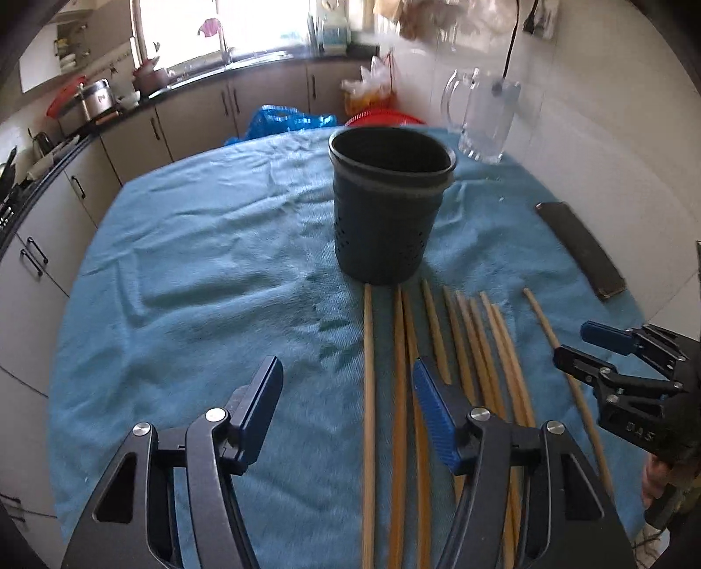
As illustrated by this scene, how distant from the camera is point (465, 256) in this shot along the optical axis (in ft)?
0.77

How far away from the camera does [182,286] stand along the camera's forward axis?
0.682 ft

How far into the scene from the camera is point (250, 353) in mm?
176

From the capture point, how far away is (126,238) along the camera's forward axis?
0.813ft

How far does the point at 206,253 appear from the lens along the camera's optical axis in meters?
0.23

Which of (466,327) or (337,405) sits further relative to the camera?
(466,327)

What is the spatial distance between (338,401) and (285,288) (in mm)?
97

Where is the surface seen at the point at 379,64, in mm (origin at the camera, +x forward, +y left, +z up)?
(792, -124, 911)

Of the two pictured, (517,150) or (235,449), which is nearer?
(235,449)

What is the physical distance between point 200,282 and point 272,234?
3.25 inches

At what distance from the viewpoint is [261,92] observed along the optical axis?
3.088 ft

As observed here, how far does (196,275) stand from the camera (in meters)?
0.21

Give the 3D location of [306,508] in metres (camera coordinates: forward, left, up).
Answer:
(0.119, 0.025, -0.127)

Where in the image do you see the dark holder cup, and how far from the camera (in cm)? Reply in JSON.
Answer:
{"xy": [389, 205], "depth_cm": 14.9}

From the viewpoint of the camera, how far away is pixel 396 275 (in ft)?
0.68

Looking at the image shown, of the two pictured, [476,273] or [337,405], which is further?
[476,273]

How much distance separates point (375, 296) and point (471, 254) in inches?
4.25

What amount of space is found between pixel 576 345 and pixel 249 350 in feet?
0.92

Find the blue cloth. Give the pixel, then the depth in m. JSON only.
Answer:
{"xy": [197, 272], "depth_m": 0.218}
